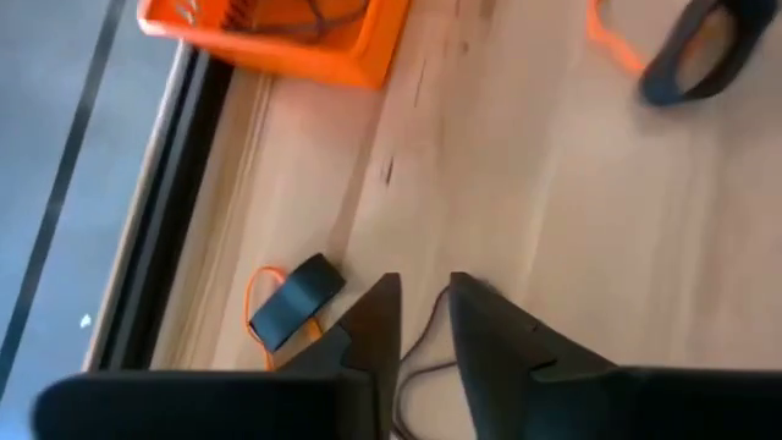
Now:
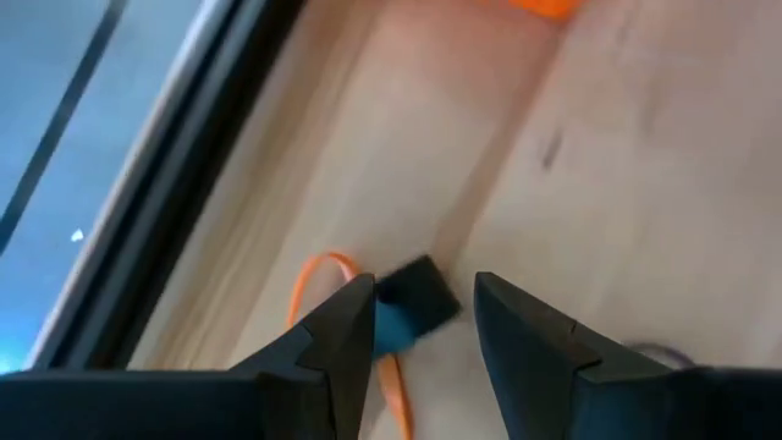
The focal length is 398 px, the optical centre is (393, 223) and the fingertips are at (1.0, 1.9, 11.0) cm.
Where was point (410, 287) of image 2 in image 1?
[313, 275]
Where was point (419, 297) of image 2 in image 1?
[320, 280]
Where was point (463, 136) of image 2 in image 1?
[335, 173]
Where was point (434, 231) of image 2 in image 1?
[327, 237]
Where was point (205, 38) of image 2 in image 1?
[167, 122]
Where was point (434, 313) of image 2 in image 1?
[330, 288]
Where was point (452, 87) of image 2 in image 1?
[324, 141]
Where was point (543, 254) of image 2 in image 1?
[394, 242]
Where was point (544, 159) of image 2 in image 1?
[385, 181]
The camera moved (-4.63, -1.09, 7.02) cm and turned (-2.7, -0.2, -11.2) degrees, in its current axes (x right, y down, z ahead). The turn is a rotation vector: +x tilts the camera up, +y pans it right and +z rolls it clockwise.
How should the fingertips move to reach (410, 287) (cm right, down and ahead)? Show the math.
Same point in image 1: (313, 275)
Lens distortion: small
With the camera's turn undone = (313, 275) rotated by (2.7, 0.2, 11.2) degrees = (308, 240)
Parallax in x = 308 - 410 = -102 px
Pixels from centre = 308 - 393 = -85 px
Depth = (focal length · move right - pixels from centre · move ahead) / parallax = (398 · (-4.63) - (-85) · 7.02) / (-102) = (-1842.74 - (-596.7)) / (-102) = -1246.04 / (-102) = 12.2 cm
Right of the camera = (x - centre x) · depth / focal length = (410 - 393) · 12.2 / 398 = 0.5 cm
Down from the camera = (y - centre y) · depth / focal length = (287 - 223) · 12.2 / 398 = 2.0 cm
Offset = (right, down, depth) - fingertips = (0.5, 2.0, 12.2) - (1.0, 1.9, 11.0) = (-0.5, 0.1, 1.2) cm
Is that point where the fingertips would close? maybe
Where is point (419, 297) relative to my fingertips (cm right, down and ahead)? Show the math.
Same point in image 1: (320, 280)
Lens distortion: small
With the camera's turn undone = (320, 280) rotated by (2.7, 0.2, 11.2) degrees = (314, 246)
Parallax in x = 314 - 419 = -105 px
Pixels from centre = 314 - 393 = -79 px
Depth = (focal length · move right - pixels from centre · move ahead) / parallax = (398 · (-4.63) - (-79) · 7.02) / (-105) = (-1842.74 - (-554.58)) / (-105) = -1288.16 / (-105) = 12.3 cm
Right of the camera = (x - centre x) · depth / focal length = (419 - 393) · 12.3 / 398 = 0.8 cm
Down from the camera = (y - centre y) · depth / focal length = (297 - 223) · 12.3 / 398 = 2.3 cm
Offset = (right, down, depth) - fingertips = (0.8, 2.3, 12.3) - (1.0, 1.9, 11.0) = (-0.2, 0.4, 1.3) cm
Is that point where the fingertips would close? maybe
